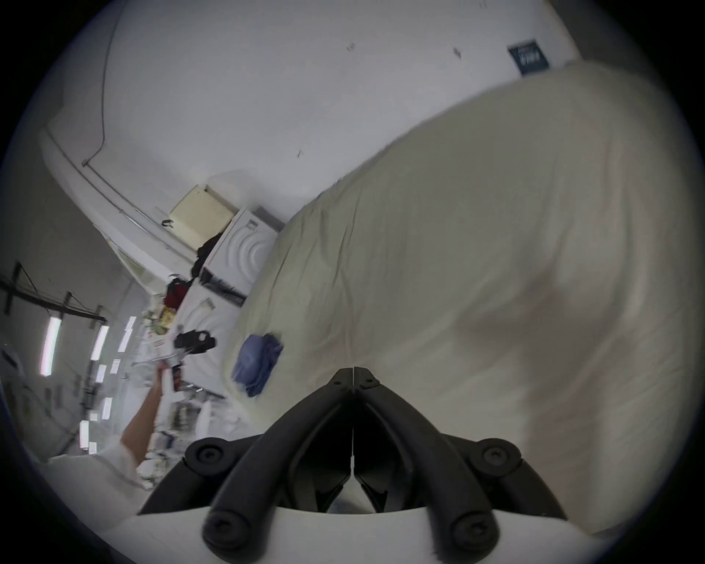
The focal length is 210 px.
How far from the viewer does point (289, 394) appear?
1.380 feet

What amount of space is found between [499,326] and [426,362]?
109 millimetres

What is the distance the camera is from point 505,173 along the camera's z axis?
320 millimetres

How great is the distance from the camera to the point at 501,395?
171mm

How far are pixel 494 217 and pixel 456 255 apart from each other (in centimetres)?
10.2

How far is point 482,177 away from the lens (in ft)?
1.20

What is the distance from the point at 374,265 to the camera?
0.47 m

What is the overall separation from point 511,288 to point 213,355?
1.35 m

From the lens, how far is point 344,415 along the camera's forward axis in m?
0.08

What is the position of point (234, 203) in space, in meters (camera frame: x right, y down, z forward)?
(-0.988, -0.658, 1.484)

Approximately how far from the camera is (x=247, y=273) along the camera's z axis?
1298mm

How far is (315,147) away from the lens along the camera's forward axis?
1.00 metres

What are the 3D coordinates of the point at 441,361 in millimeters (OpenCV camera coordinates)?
(116, 103, 244)

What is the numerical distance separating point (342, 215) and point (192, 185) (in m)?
1.63

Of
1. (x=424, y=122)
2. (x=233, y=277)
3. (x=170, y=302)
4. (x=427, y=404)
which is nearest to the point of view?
(x=427, y=404)

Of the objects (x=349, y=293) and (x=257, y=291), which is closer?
(x=349, y=293)

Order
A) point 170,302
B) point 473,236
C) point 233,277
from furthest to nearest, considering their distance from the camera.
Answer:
point 233,277
point 170,302
point 473,236

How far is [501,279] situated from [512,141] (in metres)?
0.41

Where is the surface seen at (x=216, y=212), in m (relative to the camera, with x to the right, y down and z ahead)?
(-1.115, -0.569, 1.411)

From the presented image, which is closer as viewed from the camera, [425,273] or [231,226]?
[425,273]

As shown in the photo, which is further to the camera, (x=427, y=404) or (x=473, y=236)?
(x=473, y=236)

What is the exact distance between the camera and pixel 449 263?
324 millimetres

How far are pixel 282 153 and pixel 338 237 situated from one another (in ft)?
2.65
